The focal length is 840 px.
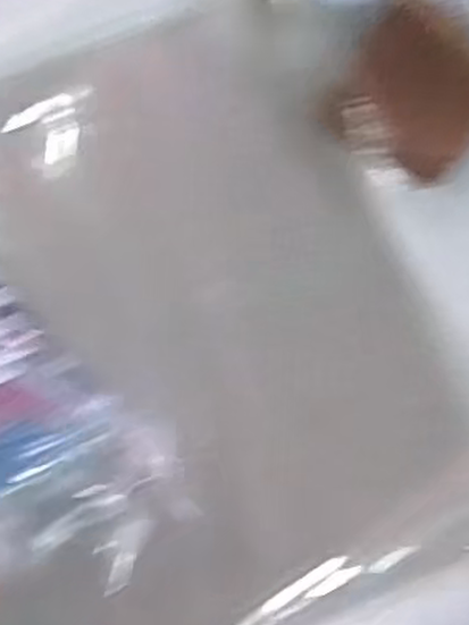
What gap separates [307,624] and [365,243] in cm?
23.3

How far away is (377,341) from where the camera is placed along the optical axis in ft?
1.731

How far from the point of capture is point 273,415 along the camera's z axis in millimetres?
529

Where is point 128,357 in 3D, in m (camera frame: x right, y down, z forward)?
(-0.068, 0.030, 0.538)

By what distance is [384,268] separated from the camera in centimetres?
53.2

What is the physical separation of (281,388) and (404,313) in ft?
0.287

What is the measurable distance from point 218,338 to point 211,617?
17.3cm

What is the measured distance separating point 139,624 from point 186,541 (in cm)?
5.7

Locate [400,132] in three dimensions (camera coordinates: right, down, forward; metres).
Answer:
(0.096, -0.104, 0.522)

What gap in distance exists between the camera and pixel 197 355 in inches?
21.31

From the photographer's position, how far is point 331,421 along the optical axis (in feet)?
1.717

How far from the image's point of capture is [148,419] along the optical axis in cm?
52.6

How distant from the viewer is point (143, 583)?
49.1 cm

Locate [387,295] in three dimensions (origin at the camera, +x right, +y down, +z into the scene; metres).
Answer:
(0.092, -0.009, 0.530)

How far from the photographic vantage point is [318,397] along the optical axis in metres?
0.528

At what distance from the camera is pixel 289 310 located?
0.541 meters

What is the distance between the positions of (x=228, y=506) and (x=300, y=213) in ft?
0.620
